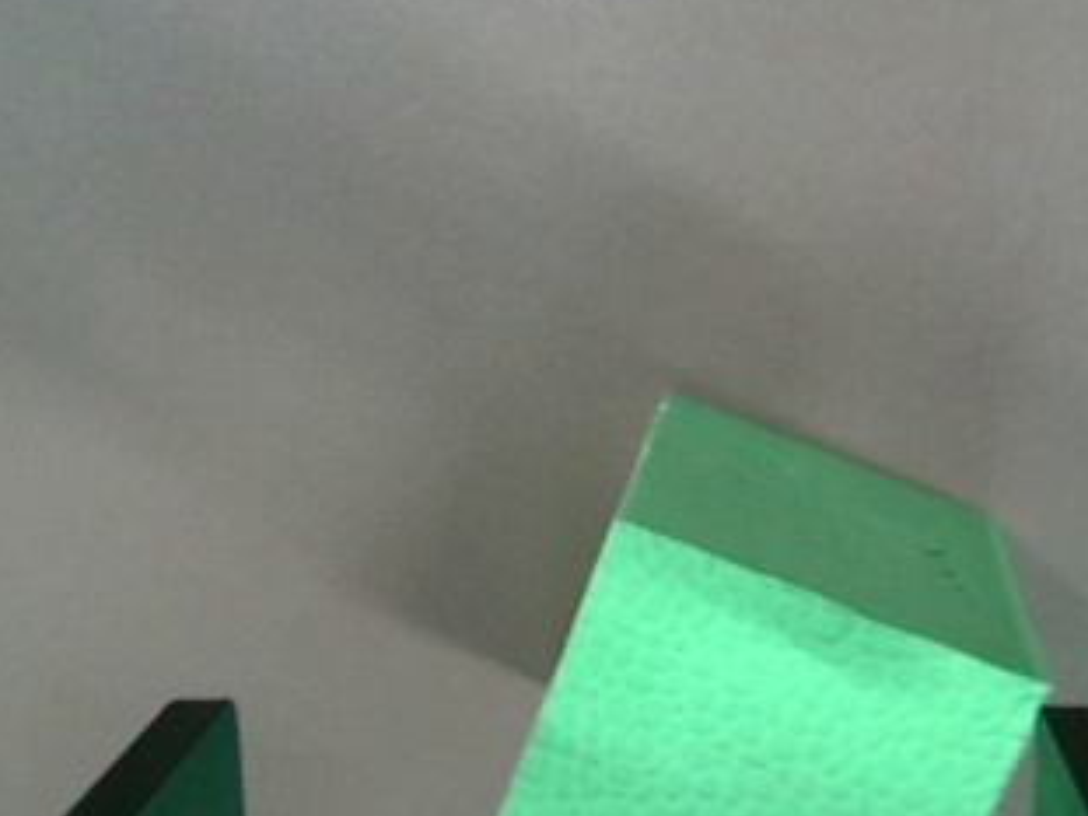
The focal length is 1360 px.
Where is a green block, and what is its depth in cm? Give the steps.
Position in the image: (799, 677)
Opposite edges: (568, 644), (992, 811)
Size in the image = √((992 − 568)² + (811 − 644)²) = 456 px
Real size ≈ 6.0 cm
Distance from the camera = focal length × real size ÷ size in the image = 1360 × 6.0 ÷ 456 = 17.9 cm
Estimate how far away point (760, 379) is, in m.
0.232
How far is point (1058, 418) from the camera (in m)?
0.230
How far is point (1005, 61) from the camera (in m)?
0.220
